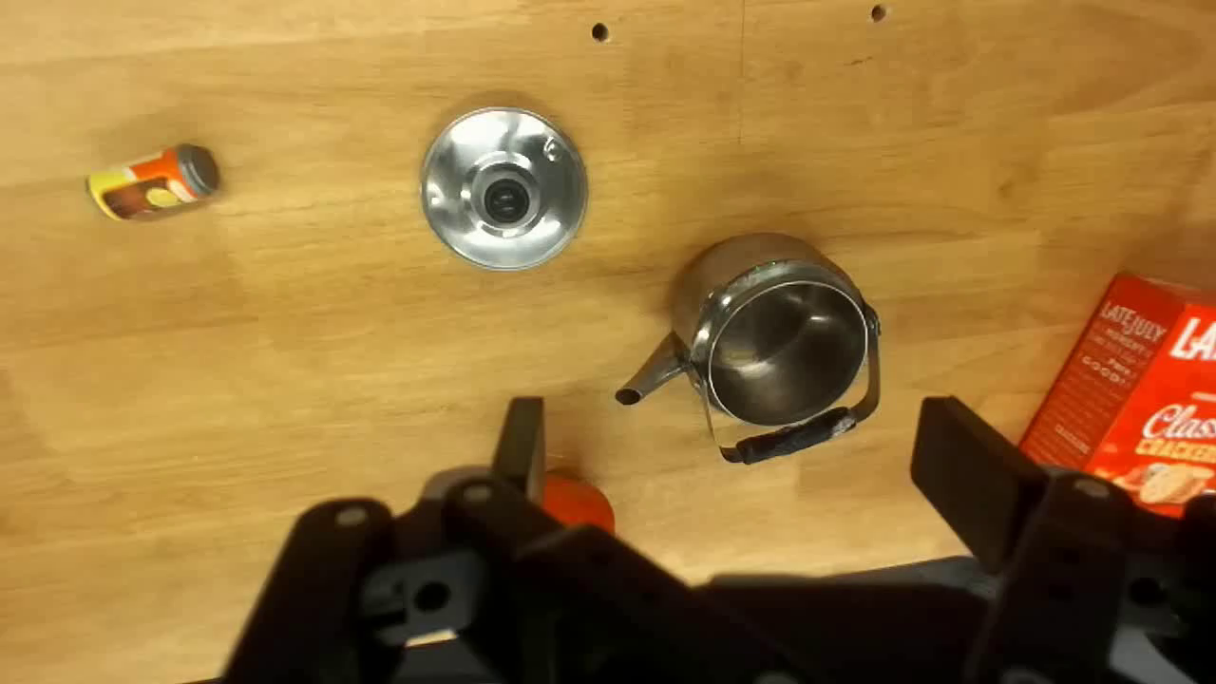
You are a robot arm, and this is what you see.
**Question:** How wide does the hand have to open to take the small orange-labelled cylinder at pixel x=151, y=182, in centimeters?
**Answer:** The estimated width of the small orange-labelled cylinder at pixel x=151, y=182 is 2.6 cm.

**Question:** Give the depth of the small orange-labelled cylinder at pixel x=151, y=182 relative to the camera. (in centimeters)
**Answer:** From the viewpoint of this photo, the small orange-labelled cylinder at pixel x=151, y=182 is 35.6 cm away.

